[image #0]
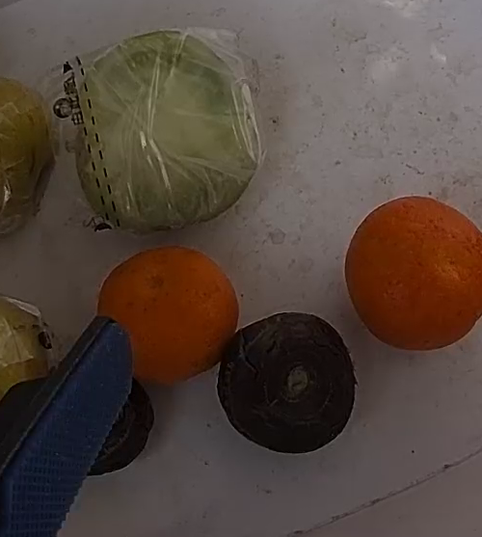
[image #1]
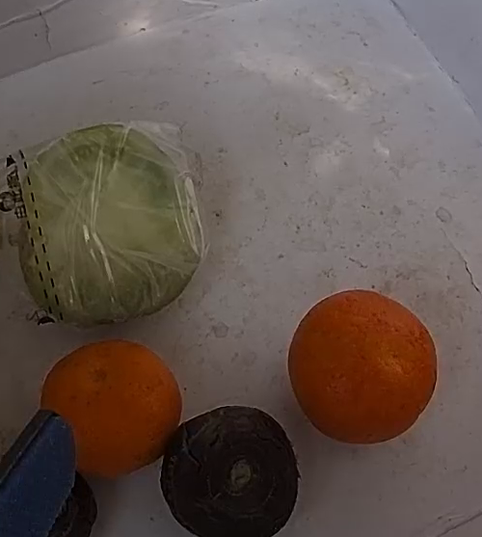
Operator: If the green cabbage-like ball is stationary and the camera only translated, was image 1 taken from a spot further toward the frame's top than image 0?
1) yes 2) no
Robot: 1
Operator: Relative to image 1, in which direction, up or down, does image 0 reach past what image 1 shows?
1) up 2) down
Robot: 2
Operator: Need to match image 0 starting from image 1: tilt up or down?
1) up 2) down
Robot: 2
